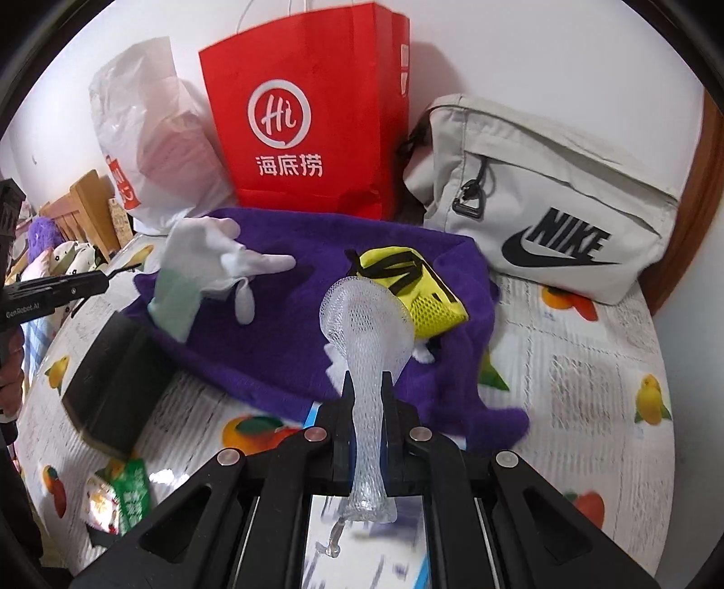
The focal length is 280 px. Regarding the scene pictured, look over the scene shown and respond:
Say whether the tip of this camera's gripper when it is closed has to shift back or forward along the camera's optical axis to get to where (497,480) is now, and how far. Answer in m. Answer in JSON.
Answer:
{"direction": "back", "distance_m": 0.075}

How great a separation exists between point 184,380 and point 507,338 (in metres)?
0.31

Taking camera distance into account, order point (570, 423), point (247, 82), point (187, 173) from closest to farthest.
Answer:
1. point (570, 423)
2. point (247, 82)
3. point (187, 173)

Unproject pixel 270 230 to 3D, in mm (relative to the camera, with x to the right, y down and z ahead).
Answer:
(-122, -96, 324)

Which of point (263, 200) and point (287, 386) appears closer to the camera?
point (287, 386)

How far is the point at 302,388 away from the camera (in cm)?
20.6

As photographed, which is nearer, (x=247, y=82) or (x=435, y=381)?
(x=435, y=381)

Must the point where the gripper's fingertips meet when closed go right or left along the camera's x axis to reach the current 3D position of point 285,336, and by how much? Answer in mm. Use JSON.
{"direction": "left", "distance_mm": 74}

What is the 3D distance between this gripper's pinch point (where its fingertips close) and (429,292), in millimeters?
106

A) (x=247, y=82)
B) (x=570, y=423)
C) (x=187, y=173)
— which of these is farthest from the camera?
(x=187, y=173)

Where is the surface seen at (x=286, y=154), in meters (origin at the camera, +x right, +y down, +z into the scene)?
(-0.093, -0.176, 0.277)

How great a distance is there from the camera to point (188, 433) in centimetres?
18.5

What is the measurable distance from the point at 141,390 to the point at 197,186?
11.46 inches

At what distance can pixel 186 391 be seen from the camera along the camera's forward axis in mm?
209

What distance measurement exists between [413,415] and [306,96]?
0.29 m

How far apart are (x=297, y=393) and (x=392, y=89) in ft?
1.01

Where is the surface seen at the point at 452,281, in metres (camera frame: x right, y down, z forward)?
(0.075, -0.024, 0.238)

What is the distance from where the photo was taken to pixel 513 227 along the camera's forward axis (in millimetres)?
238

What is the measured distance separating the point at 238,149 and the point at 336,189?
148 mm

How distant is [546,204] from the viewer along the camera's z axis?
0.21 meters

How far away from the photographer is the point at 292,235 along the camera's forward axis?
0.32 m

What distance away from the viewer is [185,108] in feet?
0.90

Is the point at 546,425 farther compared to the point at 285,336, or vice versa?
the point at 285,336

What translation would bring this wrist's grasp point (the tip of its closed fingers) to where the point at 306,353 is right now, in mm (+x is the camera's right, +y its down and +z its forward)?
(-53, 1, 100)

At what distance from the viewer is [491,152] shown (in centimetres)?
21.4

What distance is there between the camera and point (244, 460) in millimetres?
62

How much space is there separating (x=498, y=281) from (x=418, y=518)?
0.25 metres
